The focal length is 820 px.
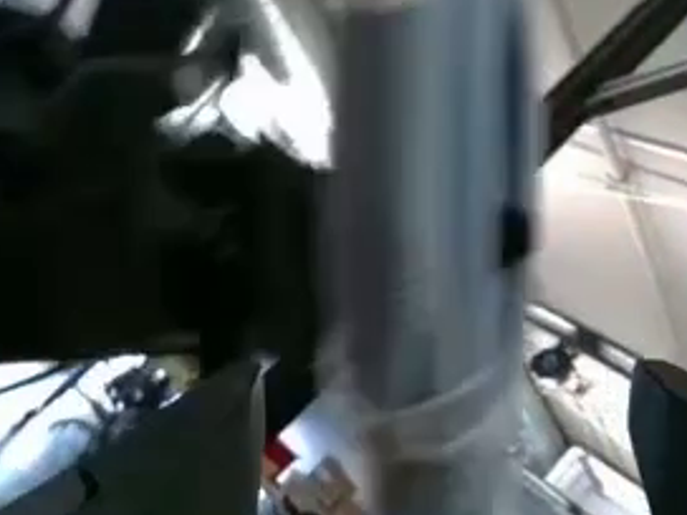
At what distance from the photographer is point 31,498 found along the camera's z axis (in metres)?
0.070

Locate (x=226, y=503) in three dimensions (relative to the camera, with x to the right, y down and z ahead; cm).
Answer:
(-1.2, 2.6, 8.8)

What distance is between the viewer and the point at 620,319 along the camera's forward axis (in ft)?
13.818

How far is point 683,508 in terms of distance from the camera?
90mm

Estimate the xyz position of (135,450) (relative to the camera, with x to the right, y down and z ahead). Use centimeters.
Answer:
(-2.0, 1.8, 7.9)

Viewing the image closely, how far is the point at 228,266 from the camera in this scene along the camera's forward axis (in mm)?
199

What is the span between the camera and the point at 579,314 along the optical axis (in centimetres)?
453.8

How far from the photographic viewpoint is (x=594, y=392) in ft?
15.746

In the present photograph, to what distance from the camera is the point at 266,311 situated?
0.202 metres

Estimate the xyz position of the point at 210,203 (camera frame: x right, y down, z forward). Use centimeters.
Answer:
(-3.2, -1.3, 20.3)

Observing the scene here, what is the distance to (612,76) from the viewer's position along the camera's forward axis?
0.667 metres

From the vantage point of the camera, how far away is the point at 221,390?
95 mm
